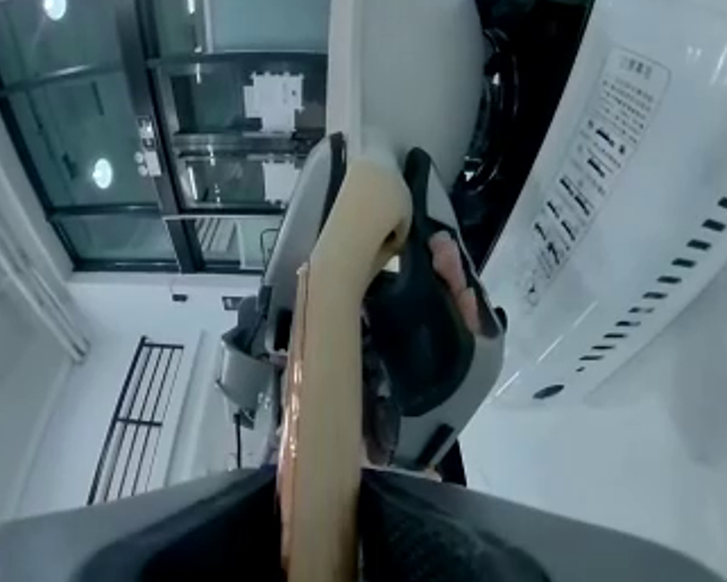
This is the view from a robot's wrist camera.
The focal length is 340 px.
What is the direct line distance between the spot at (218,112) and the spot at (60,454) in meters? Leave out the unit.
4.61
quick check: the spot at (69,247) or the spot at (218,112) closer to cam?
spot at (218,112)
From where this photo was taken, how far away is the spot at (130,159) in meters? Leave out the unit.
3.01
is the spot at (320,46) more distant from the lens than the spot at (189,347)
(yes/no)
no
how far the spot at (69,247) from the spot at (320,46)
Give it in meters. Leave out the unit.
4.05
what is distance between the spot at (130,159) and the spot at (189,347)
Give it in meters. Leave out the unit.
2.62
The spot at (166,411) is how far from the camera in meters? Leave out the unit.
3.74
